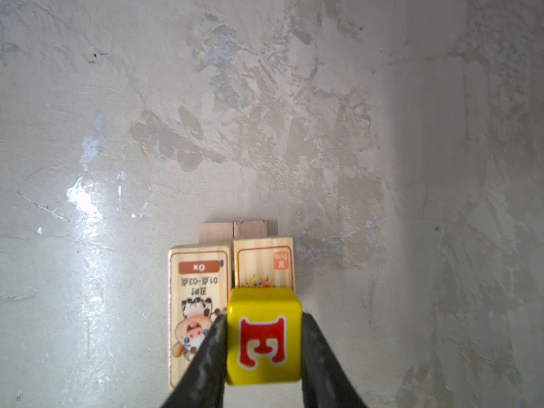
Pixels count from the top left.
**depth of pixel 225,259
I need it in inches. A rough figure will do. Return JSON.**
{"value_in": 4}

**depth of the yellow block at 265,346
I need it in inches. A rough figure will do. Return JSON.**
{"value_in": 3}

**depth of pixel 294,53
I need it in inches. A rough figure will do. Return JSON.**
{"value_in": 8}

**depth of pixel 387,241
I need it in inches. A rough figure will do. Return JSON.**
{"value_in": 8}

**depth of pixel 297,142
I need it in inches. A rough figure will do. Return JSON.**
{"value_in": 8}

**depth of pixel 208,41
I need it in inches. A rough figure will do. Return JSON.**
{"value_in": 7}

